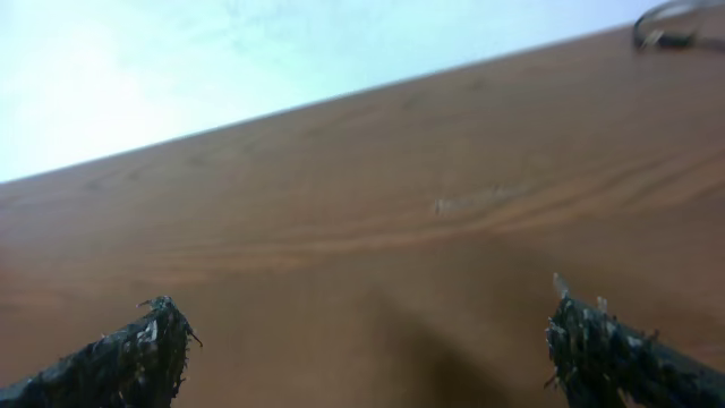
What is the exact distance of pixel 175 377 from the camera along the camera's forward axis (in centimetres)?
8.9

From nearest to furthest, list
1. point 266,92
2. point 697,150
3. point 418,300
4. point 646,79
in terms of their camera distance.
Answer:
point 418,300
point 697,150
point 646,79
point 266,92

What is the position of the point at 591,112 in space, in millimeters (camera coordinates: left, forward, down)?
(-240, 376, -92)

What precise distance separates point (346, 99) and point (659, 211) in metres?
0.433

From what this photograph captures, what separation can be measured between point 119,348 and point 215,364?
0.225 m

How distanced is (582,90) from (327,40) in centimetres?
34.5

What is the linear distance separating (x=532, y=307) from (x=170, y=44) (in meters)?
0.598

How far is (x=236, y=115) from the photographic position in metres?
0.624

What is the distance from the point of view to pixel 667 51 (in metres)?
0.425

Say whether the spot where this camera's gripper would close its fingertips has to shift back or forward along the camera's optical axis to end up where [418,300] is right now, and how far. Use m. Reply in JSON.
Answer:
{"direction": "forward", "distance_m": 0.166}

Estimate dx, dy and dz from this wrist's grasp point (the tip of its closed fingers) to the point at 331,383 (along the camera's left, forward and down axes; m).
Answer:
(0.017, 0.138, 0.080)

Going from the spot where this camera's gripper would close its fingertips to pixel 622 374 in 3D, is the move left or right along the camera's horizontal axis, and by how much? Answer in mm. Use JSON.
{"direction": "right", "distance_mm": 51}

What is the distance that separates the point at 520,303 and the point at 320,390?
0.141 metres

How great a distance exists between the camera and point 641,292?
0.221 metres

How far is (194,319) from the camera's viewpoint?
308 mm

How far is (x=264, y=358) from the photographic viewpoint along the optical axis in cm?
26.0

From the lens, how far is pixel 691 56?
404 millimetres

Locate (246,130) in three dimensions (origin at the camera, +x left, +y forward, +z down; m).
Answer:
(0.183, 0.595, -0.116)

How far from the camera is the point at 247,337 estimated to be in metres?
0.278

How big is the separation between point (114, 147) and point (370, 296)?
2.088 feet

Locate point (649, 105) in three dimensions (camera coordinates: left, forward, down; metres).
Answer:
(-0.285, 0.357, -0.094)

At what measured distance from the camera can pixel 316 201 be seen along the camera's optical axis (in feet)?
1.280

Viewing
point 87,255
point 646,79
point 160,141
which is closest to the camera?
point 646,79

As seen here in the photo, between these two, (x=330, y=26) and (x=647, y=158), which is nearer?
(x=647, y=158)

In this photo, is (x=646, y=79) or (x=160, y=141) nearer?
(x=646, y=79)

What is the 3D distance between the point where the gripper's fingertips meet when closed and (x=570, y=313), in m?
0.052
